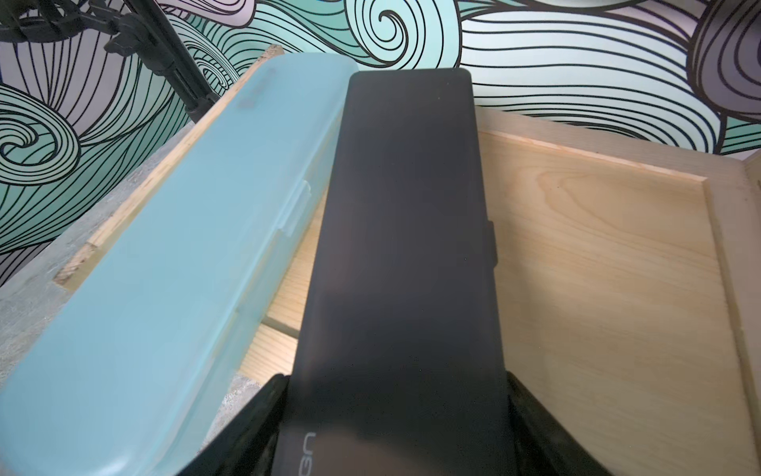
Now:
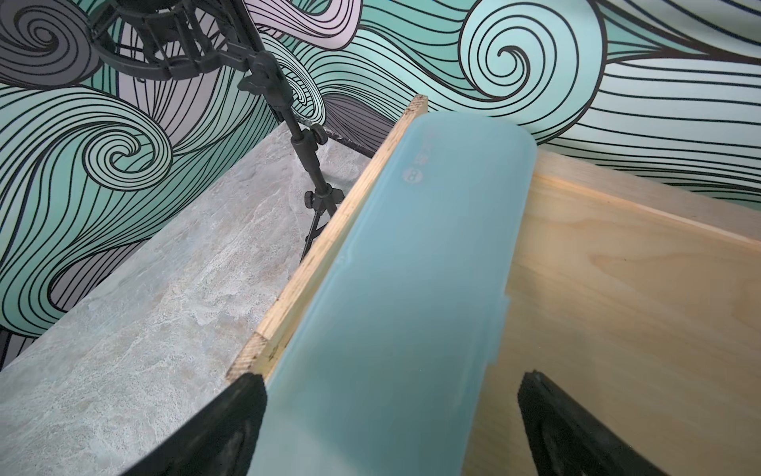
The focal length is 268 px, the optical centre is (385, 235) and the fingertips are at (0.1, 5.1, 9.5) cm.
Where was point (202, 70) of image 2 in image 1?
[64, 33]
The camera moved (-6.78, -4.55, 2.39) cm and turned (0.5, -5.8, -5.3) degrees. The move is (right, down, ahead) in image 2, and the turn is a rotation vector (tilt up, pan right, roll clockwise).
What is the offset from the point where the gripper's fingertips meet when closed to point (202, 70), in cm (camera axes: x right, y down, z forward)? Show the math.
Match in image 1: (64, 33)
Lens distortion: small
With the camera's turn undone = (64, 33) rotated by (-0.5, 5.8, 5.3) degrees = (142, 32)
Disparity in x = 142 − 202 = -60 px
Pixels from centre = 142 − 385 = -243 px
Depth = (focal length × move right − pixels from centre × move ahead) ÷ disparity = (268 × (-6.78) − (-243) × 2.39) ÷ (-60) = (-1817.04 − (-580.77)) ÷ (-60) = -1236.27 ÷ (-60) = 20.6 cm
Right of the camera ≈ -14.1 cm
Down from the camera ≈ -11.8 cm
Offset = (right, down, depth) − fingertips = (-14.1, -11.8, 20.6) − (0.1, 5.1, 9.5) = (-14.2, -16.9, 11.1) cm
Between the fingers? no
